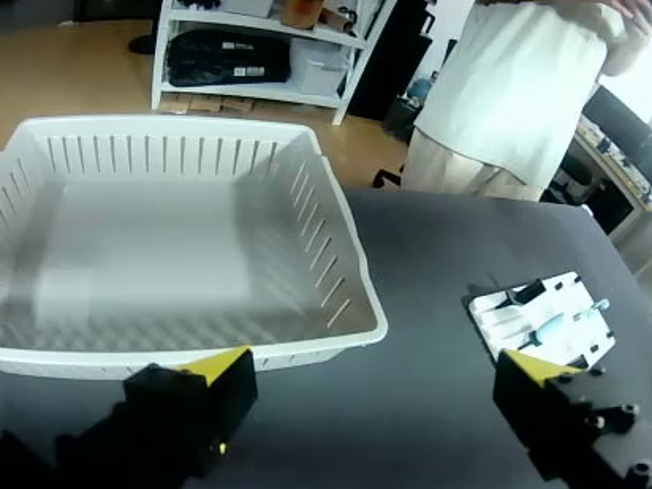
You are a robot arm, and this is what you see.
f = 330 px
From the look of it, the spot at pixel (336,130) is 1.95 m from the camera.
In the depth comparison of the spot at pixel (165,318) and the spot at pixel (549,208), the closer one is the spot at pixel (165,318).
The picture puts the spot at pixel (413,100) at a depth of 2.03 m.
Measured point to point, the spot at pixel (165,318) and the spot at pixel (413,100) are 2.17 m apart.
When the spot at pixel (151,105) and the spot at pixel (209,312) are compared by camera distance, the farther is the spot at pixel (151,105).
